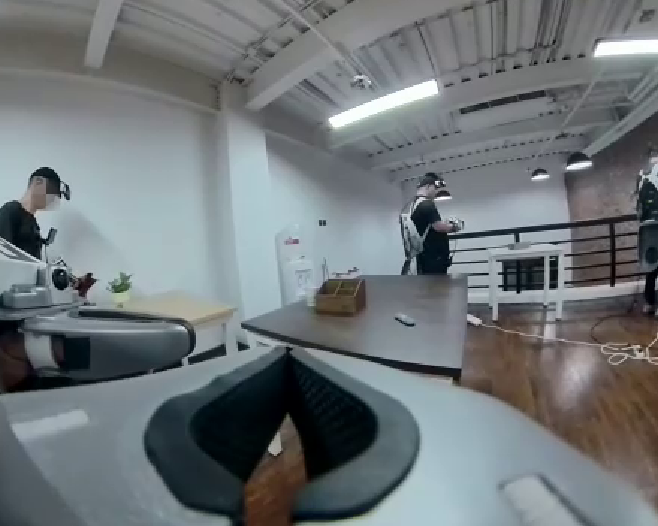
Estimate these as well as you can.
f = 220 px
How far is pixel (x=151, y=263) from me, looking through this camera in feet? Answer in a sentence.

Pixel (x=151, y=263) sits about 4.7 feet away.

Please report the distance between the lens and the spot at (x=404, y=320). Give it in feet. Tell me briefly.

Somewhere near 2.5 feet.

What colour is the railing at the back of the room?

The railing is black.

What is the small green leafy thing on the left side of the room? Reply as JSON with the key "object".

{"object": "potted plant"}

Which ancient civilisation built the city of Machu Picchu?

The Inca civilisation built Machu Picchu.

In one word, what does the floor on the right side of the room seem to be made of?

Wood

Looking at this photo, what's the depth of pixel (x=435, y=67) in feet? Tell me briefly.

About 6.5 feet from the camera.

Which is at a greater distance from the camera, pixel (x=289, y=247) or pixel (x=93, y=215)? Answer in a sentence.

My answer is pixel (x=289, y=247).

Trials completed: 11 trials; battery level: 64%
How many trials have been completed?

11 trials

